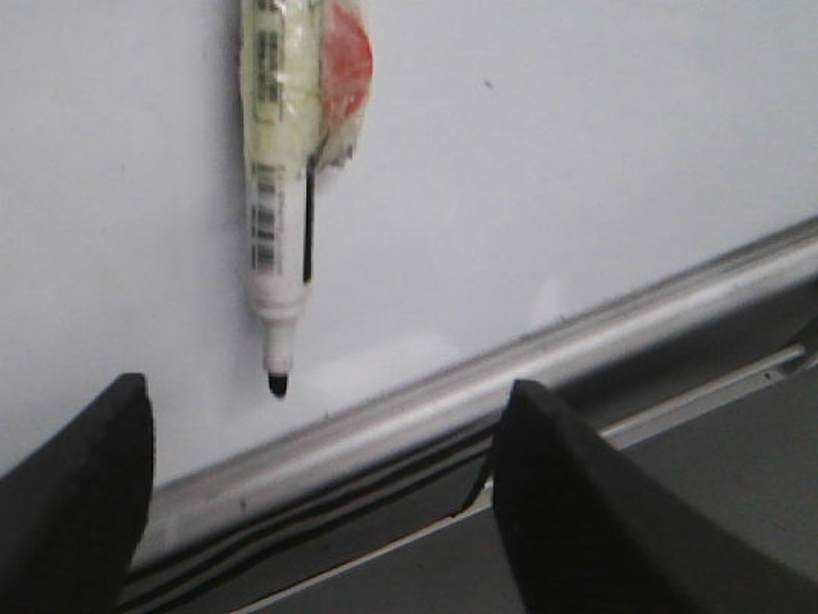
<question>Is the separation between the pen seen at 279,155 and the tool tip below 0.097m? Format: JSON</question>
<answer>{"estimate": true}</answer>
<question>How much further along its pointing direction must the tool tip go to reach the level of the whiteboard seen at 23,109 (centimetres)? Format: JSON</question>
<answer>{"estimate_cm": 5.6}</answer>
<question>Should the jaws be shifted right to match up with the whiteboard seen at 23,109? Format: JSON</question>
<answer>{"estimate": false}</answer>
